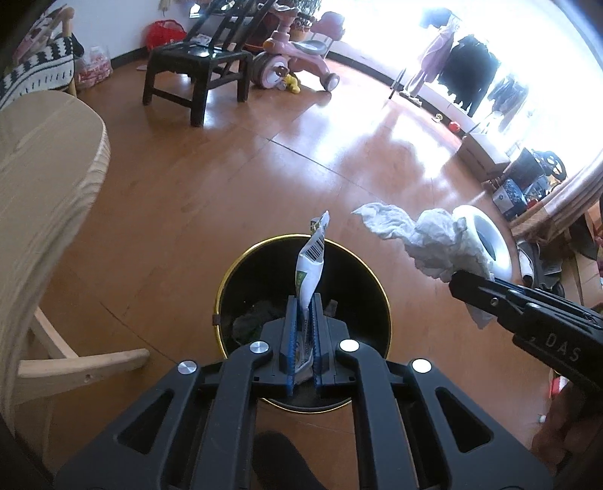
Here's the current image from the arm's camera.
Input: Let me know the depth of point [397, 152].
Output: 117.4 centimeters, roughly.
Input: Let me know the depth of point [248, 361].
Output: 7.3 centimeters, roughly.
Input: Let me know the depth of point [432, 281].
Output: 75.0 centimeters, roughly.
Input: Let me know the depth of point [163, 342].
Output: 39.9 centimeters, roughly.
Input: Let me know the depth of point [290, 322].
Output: 9.9 centimeters, roughly.
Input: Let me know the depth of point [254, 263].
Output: 32.6 centimeters, roughly.
